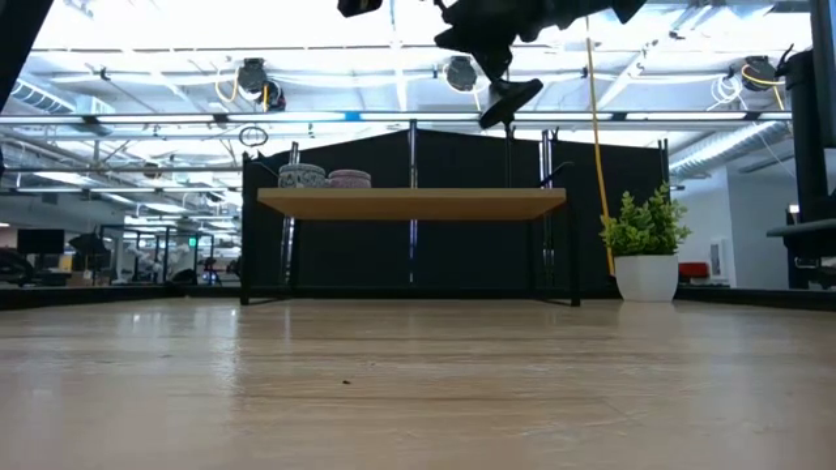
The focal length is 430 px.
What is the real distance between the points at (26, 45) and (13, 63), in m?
0.022
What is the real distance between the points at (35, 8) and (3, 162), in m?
0.151
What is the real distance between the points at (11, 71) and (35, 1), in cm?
7.0
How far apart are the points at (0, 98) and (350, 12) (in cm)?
35.3
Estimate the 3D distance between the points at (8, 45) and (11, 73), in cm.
2.6
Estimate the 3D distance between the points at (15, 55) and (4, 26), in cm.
2.6
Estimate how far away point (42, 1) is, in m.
0.411
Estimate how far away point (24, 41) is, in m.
0.406
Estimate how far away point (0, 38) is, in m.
0.384
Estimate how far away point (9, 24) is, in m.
0.388
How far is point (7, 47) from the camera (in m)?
0.392
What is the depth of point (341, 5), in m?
0.481
